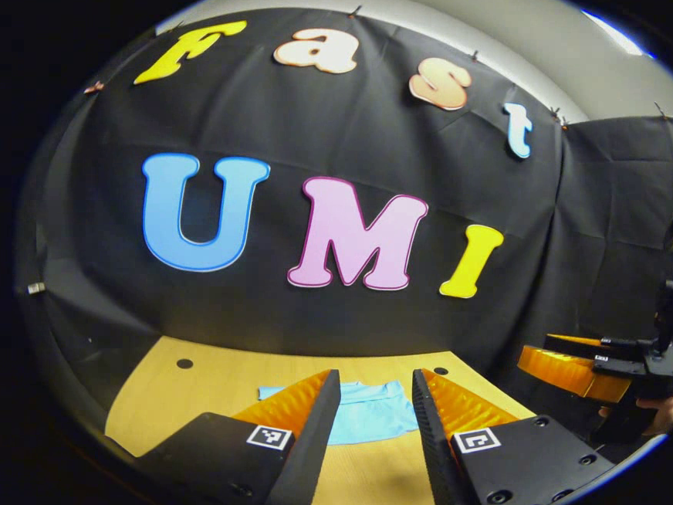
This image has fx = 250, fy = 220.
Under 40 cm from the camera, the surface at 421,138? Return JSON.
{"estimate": false}

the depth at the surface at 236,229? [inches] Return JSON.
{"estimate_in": 21.6}

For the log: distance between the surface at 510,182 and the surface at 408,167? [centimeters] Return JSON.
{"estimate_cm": 38.6}

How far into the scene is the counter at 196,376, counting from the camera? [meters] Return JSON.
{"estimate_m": 0.524}

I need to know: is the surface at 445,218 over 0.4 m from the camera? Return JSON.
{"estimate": true}

